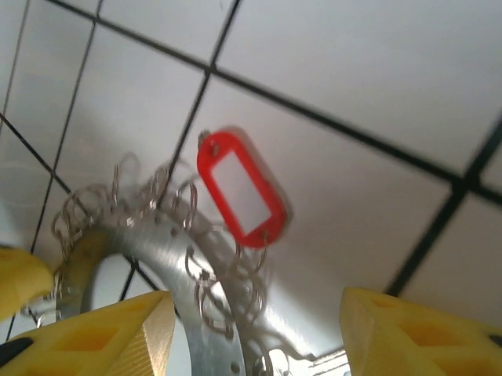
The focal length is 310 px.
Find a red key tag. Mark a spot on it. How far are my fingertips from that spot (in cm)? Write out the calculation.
Where the fingertips would meet: pixel (257, 305), depth ≈ 9.3 cm
Red key tag: pixel (252, 207), depth ≈ 11.6 cm
Forward = object depth − fingertip depth = 11.6 − 9.3 = 2.3 cm
Right of the fingertips ≈ -0.2 cm
Down from the fingertips ≈ -2.8 cm
Total distance = √(forward² + right² + down²) = √(2.3² + (-0.2)² + (-2.8)²) = 3.6 cm
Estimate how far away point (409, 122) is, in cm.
8.7
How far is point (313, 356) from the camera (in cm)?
10.2
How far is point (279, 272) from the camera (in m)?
0.109
